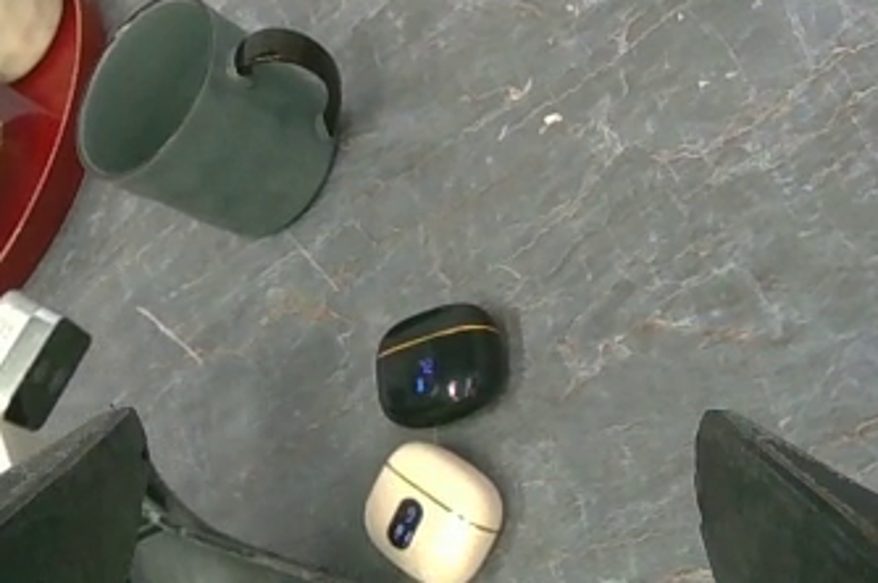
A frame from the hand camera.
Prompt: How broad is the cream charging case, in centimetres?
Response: 5.0 centimeters

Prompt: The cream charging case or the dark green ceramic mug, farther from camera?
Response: the dark green ceramic mug

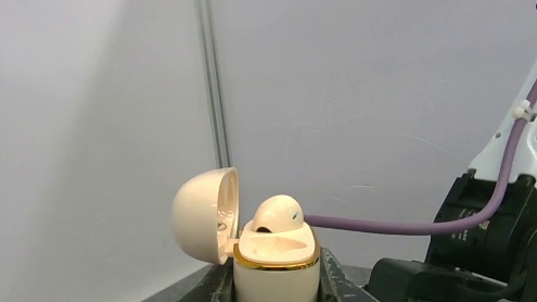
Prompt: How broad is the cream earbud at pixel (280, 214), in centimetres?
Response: 1.5 centimeters

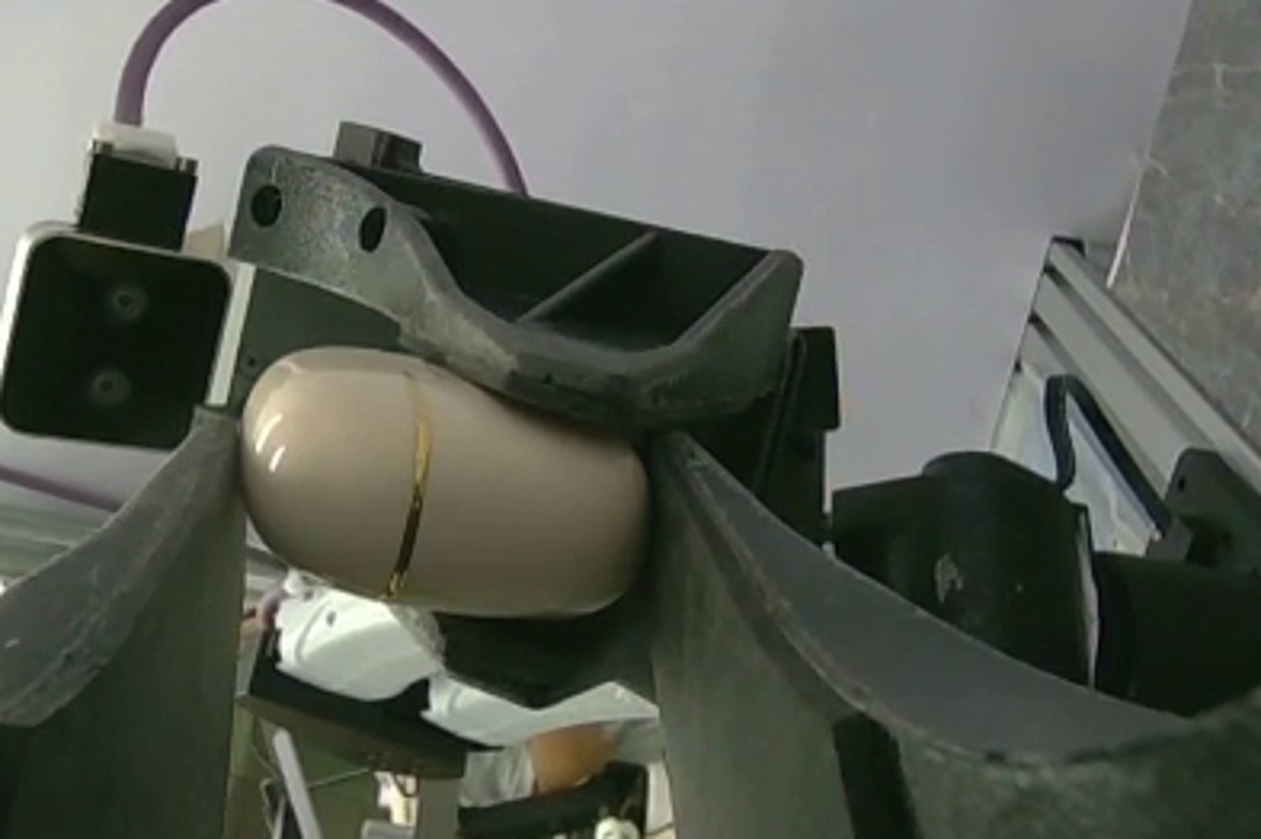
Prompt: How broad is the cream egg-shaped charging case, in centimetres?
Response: 2.3 centimeters

